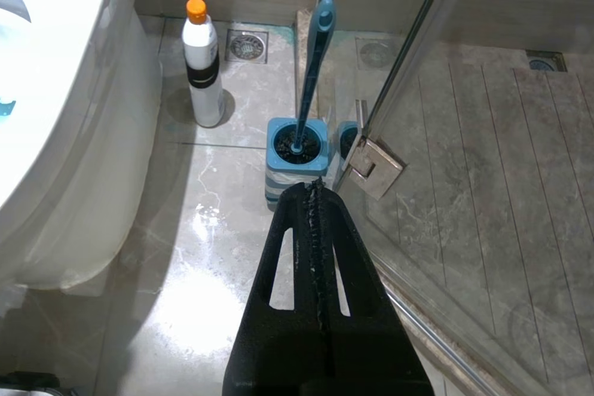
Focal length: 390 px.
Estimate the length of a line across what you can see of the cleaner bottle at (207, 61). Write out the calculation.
Actual size ≈ 6.0 cm
Endpoints: (186, 65), (219, 60)
Size in the image = sqrt((219 - 186)^2 + (65 - 60)^2) = 33 px
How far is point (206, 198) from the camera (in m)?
0.775
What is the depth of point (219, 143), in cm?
82.5
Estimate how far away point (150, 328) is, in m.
0.677
